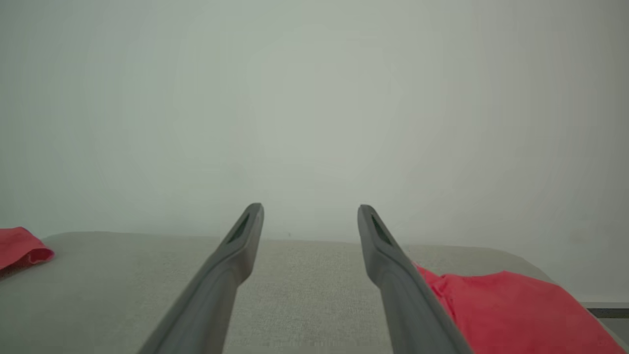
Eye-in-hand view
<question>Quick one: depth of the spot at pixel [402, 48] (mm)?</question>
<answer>519</answer>
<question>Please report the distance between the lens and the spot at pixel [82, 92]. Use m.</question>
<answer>0.645</answer>
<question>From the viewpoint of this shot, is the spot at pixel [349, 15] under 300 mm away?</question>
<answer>nope</answer>
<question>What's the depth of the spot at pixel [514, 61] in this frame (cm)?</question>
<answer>49.8</answer>
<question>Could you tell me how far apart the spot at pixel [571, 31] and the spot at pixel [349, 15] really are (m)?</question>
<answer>0.464</answer>
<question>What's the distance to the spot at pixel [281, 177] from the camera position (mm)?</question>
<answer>641</answer>
